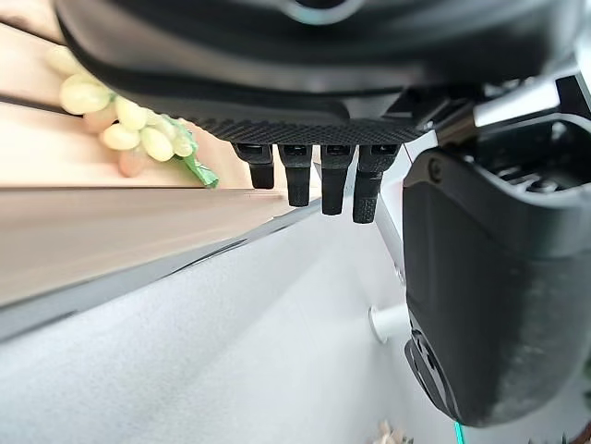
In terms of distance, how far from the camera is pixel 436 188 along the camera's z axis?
0.060 meters

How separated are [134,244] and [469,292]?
13.6 centimetres

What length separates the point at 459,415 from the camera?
0.075 metres

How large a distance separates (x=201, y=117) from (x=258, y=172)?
0.259 feet

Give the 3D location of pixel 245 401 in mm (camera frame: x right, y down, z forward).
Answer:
(-184, 478, 783)

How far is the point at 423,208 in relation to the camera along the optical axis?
67 mm

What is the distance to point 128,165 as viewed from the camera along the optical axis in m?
0.202

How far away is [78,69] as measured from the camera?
18.6cm

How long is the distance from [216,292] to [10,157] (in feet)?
2.372

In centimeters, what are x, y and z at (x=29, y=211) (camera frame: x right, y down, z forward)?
(-10.1, -0.7, 10.0)

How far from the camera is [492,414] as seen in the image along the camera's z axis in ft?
0.209

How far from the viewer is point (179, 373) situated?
682mm

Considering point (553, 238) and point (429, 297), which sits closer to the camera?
point (553, 238)

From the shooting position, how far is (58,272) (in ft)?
0.361

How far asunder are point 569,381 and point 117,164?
256 millimetres

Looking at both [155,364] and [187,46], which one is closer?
[187,46]

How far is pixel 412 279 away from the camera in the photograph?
3.12 inches

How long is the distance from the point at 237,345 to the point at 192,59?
2.900 ft

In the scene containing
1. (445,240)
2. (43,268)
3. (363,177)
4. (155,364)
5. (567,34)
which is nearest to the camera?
(567,34)

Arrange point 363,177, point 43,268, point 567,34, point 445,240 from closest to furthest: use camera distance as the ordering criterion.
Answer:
point 567,34
point 445,240
point 43,268
point 363,177

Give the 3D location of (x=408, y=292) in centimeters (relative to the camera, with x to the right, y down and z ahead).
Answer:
(3.0, 1.9, 8.6)

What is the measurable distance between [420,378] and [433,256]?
0.054 metres

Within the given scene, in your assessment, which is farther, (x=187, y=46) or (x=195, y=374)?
(x=195, y=374)
